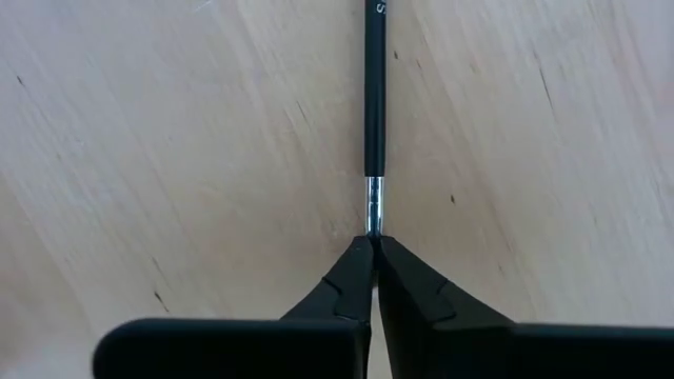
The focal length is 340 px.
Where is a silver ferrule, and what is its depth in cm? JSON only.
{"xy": [375, 180], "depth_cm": 8.6}
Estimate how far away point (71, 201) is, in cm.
8.8
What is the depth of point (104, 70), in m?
0.081
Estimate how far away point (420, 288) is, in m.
0.070
